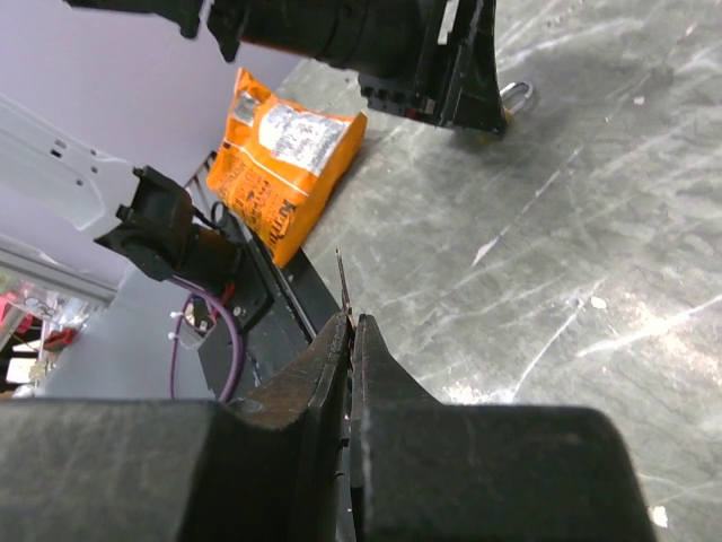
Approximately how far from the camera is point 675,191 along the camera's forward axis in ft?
0.822

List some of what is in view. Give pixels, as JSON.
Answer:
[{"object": "key", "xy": [342, 280]}]

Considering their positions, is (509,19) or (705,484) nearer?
(705,484)

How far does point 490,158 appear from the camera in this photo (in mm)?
349

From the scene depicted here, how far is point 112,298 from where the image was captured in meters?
0.748

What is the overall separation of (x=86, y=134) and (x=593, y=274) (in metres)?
0.689

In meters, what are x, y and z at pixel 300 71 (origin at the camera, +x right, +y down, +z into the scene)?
(-0.102, -0.291, 0.653)

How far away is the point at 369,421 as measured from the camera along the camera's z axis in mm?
33

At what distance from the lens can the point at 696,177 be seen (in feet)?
0.808

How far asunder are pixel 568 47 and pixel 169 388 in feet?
1.700

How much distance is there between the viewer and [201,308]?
52.8 cm

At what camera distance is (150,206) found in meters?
0.413

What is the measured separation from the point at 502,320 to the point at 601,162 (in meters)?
0.122

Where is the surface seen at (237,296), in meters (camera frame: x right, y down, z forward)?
(-0.143, 0.030, 0.482)

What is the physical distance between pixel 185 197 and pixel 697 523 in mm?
452

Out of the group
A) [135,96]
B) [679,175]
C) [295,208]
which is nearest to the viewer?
[679,175]

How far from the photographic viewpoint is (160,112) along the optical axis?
661 millimetres

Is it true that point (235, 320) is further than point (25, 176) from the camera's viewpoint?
Yes
